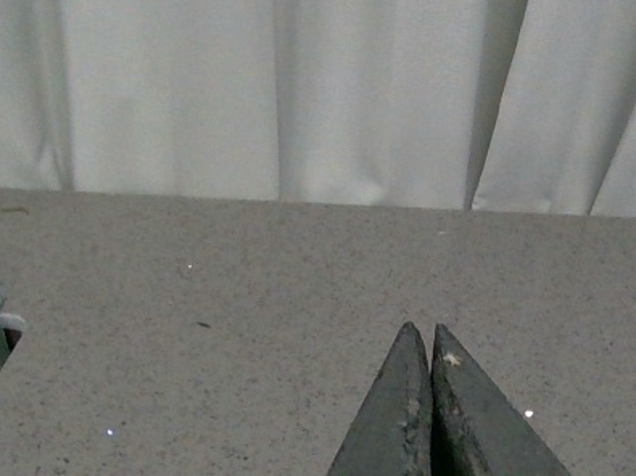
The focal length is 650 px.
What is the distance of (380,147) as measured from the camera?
0.62m

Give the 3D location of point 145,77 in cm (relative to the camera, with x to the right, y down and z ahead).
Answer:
(-15.8, -14.8, 59.7)

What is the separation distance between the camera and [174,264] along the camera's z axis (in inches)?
22.22

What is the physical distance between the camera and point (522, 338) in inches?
19.66

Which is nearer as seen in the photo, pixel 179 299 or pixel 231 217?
pixel 179 299

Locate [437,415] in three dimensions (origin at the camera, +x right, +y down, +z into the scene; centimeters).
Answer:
(1.5, 2.2, 8.1)

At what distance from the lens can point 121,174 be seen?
0.66 m

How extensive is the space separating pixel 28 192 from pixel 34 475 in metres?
0.34

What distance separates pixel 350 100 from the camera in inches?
23.62

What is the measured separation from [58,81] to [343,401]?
40.8 centimetres

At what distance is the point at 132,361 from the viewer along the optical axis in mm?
472

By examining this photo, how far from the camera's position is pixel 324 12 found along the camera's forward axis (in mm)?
557

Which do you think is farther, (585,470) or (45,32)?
(45,32)

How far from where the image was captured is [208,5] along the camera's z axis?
553 mm

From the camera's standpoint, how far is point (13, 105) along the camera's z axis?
634 millimetres

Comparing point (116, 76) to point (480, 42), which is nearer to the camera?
point (480, 42)

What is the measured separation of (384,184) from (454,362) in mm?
564

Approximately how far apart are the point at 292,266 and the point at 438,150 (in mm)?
183

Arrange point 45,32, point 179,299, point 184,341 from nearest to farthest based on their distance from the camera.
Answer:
point 184,341 → point 179,299 → point 45,32

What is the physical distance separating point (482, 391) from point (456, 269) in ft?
1.64

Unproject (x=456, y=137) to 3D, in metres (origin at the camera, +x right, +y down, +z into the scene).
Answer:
(0.132, -0.096, 0.603)

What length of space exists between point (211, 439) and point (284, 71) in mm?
336

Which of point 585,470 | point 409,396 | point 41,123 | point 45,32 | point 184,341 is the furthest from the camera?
point 41,123
